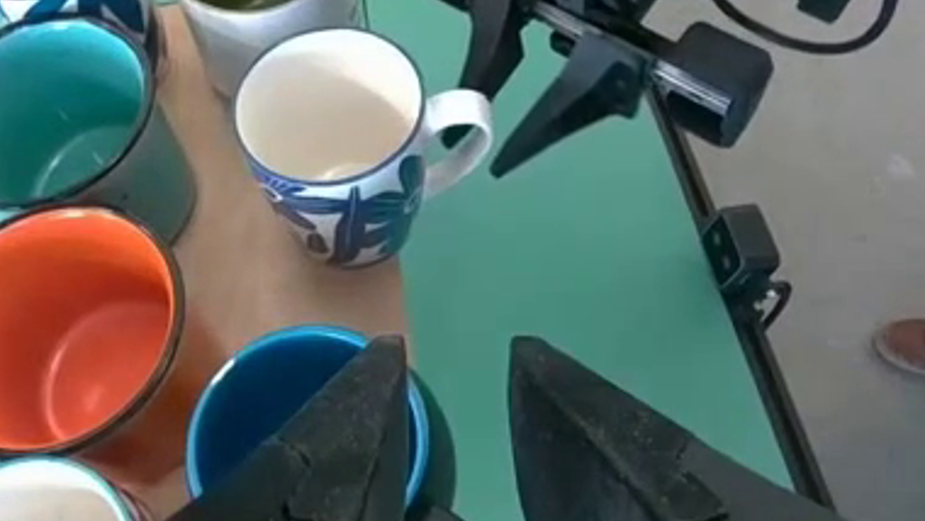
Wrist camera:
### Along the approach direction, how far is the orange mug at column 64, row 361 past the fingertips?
25.3 centimeters

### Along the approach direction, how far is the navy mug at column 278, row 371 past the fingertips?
17.6 centimeters

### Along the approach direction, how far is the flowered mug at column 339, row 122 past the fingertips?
24.7 centimeters

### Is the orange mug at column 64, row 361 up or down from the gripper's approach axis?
Down

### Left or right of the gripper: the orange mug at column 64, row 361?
Left

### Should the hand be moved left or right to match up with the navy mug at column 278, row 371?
Left

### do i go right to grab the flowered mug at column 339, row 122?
No

